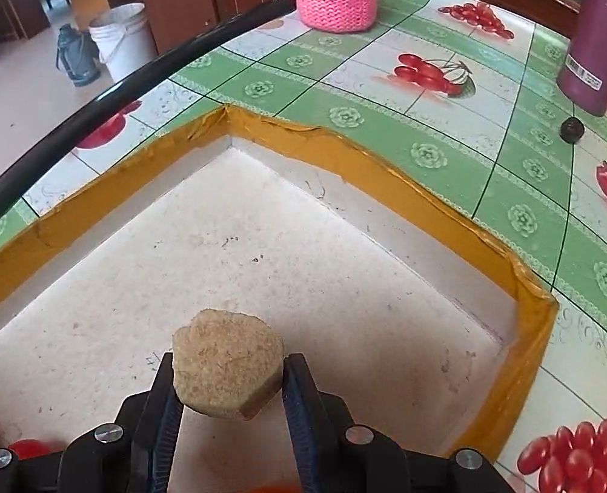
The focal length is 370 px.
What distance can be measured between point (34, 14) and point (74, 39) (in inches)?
75.01

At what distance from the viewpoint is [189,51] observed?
27.3 cm

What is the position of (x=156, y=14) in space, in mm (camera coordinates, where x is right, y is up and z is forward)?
(-566, 1003, 1273)

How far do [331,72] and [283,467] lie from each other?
257 millimetres

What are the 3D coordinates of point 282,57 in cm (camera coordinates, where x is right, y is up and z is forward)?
(-1.1, 15.2, 27.5)

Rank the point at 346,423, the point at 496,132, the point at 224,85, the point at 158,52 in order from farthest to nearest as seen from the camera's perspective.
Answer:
1. the point at 158,52
2. the point at 224,85
3. the point at 496,132
4. the point at 346,423

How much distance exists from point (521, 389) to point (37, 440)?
188 millimetres

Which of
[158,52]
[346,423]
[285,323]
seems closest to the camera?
[346,423]

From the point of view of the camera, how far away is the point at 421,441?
0.410 ft

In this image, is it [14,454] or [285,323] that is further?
[285,323]

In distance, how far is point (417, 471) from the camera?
0.069m

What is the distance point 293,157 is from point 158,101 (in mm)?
131

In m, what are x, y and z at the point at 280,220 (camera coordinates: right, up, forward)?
(-0.011, 0.012, 0.180)

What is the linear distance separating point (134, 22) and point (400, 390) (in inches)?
69.83

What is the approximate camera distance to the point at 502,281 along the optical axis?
12.6cm

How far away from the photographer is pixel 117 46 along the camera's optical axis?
137.5 centimetres

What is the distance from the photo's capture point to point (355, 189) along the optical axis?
6.40 inches

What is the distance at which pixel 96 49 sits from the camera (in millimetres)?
1550

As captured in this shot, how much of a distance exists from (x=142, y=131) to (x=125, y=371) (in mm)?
160

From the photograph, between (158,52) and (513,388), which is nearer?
(513,388)

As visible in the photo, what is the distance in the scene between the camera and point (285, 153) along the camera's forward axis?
0.180m

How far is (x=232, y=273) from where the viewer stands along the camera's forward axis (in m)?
0.164

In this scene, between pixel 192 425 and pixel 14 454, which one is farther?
pixel 192 425
